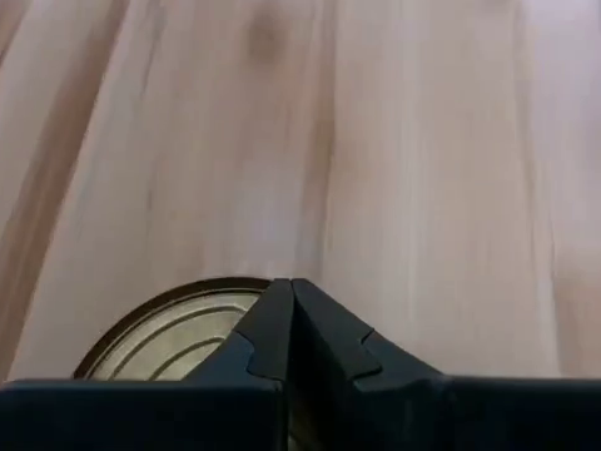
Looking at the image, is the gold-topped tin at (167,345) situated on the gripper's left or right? Left
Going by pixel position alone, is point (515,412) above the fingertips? No
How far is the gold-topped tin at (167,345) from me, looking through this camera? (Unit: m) 0.129 metres
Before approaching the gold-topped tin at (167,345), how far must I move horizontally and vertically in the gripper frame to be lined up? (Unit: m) 0.039 metres left and 0.023 metres down
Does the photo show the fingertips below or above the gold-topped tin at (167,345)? Above
